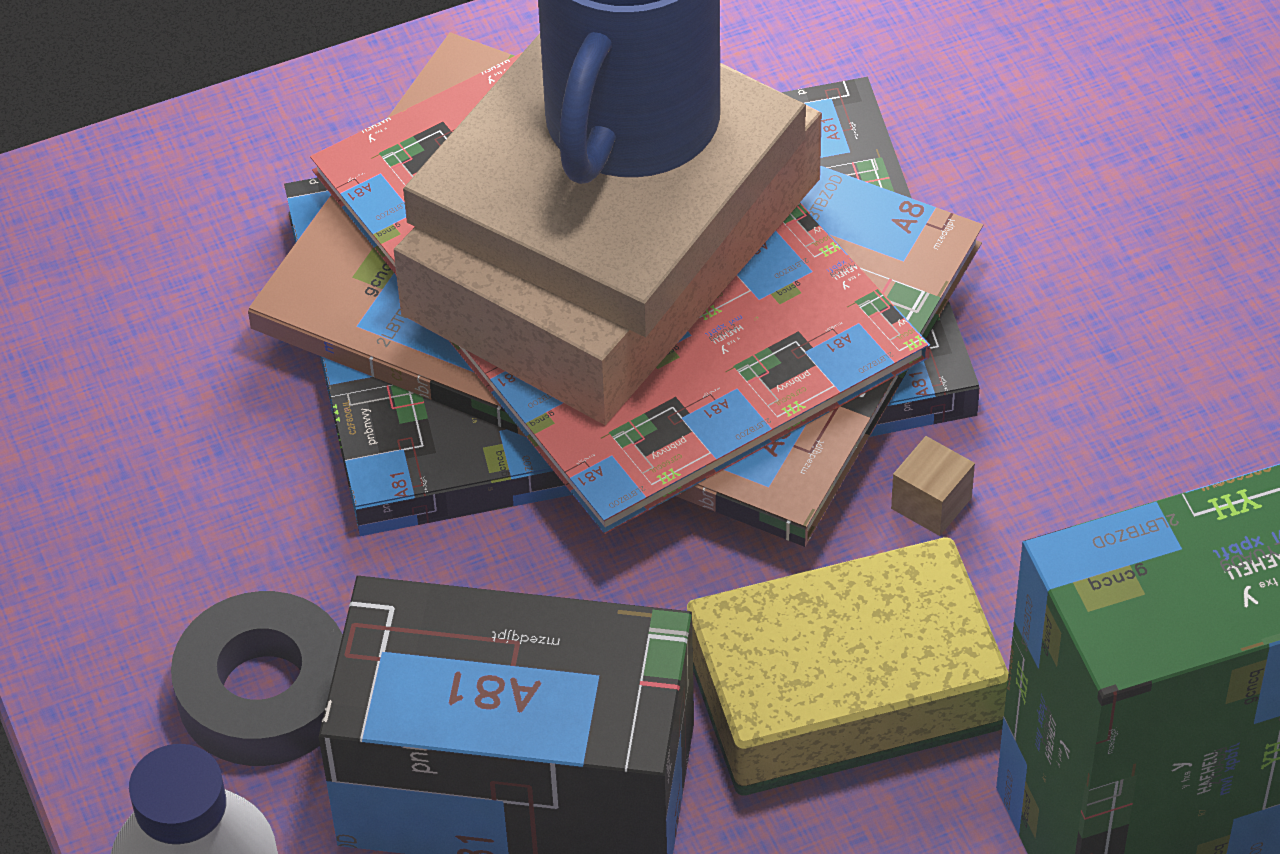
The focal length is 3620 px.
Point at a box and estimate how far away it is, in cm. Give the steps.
Position in the image: (506, 722)
Edge pixels: (325, 708), (689, 747)
Apparent size = √((689 − 325)² + (747 − 708)²) = 366 px
True size ≈ 13.5 cm
Depth = focal length × true size ÷ apparent size = 3620 × 13.5 ÷ 366 = 133.5 cm
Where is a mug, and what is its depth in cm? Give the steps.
Position in the image: (630, 83)
Edge pixels: (544, 92), (720, 90)
Apparent size = √((720 − 544)² + (92 − 90)²) = 176 px
True size ≈ 6.7 cm
Depth = focal length × true size ÷ apparent size = 3620 × 6.7 ÷ 176 = 137.8 cm
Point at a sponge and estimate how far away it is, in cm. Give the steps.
Position in the image: (847, 665)
Edge pixels: (704, 701), (989, 628)
Apparent size = √((989 − 704)² + (701 − 628)²) = 294 px
True size ≈ 10.8 cm
Depth = focal length × true size ÷ apparent size = 3620 × 10.8 ÷ 294 = 133.0 cm
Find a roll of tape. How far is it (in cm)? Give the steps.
Position in the image: (240, 642)
Edge pixels: (233, 762), (268, 591)
Apparent size = √((268 − 233)² + (762 − 591)²) = 175 px
True size ≈ 6.8 cm
Depth = focal length × true size ÷ apparent size = 3620 × 6.8 ÷ 175 = 140.7 cm
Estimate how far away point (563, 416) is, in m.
1.392
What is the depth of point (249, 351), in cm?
146.7
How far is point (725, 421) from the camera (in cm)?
138.9
